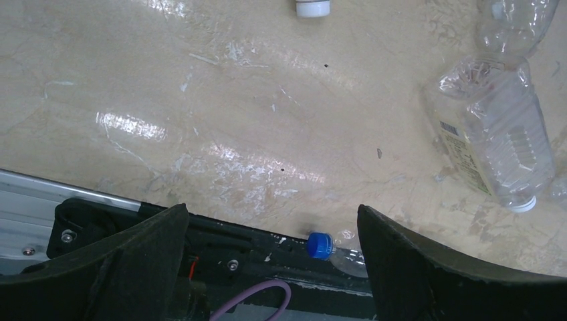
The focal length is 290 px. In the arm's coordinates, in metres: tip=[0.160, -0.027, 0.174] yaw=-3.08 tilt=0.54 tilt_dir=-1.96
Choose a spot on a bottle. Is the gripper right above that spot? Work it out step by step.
Bottle: pixel (491, 125)
Going straight down, the gripper lands at: (238, 131)
Gap right in the picture ≈ 0.243 m
Gap up in the picture ≈ 0.013 m
Picture right, in the arm's axes = (cos(yaw), sin(yaw)) = (cos(-3.08), sin(-3.08)) = (-0.998, -0.062)
Picture up, in the arm's axes = (-sin(yaw), cos(yaw)) = (0.062, -0.998)
Move = gap right · picture right + gap up · picture up = 0.243 · (-0.998, -0.062) + 0.013 · (0.062, -0.998) = (-0.242, -0.028) m
Target = tip + move = (0.160, -0.027) + (-0.242, -0.028) = (-0.082, -0.055) m
Length of the move = √((-0.242)² + (-0.028)²) = 0.244 m
Lined up (within 0.02 m)? 0.244 ≥ 0.02, so no
